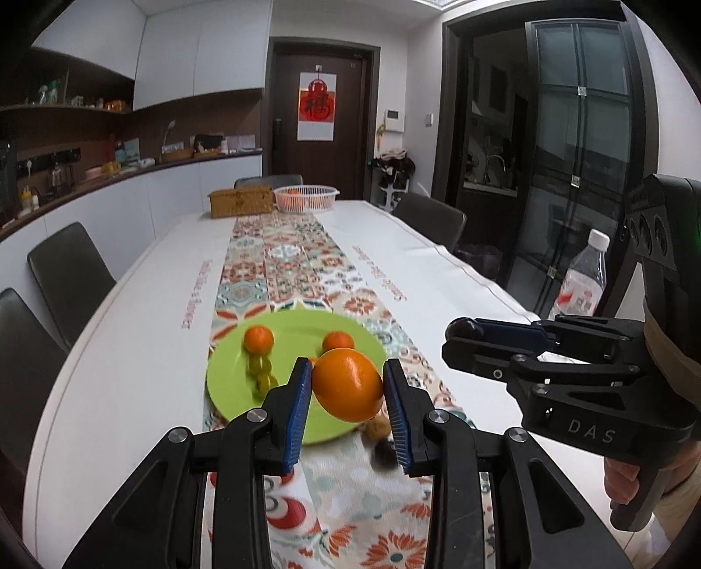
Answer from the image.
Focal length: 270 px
In this picture, how far from the camera is the spot at (387,90) (cm)? Round it.
Answer:
Close to 187 centimeters.
distance camera the spot at (430,446)
(in cm) Round it.
Answer:
Roughly 7 centimeters from the viewpoint.
Find the depth of the spot at (571,386). (in cm) Round it.
Answer:
It's about 8 centimeters away.
Tell me which of the spot at (234,232) and the spot at (426,111) is more distant from the lens.
Answer:
The spot at (426,111), it's more distant.
Who's closer to the camera, the spot at (418,98) or the spot at (496,160)?
Answer:
The spot at (418,98).
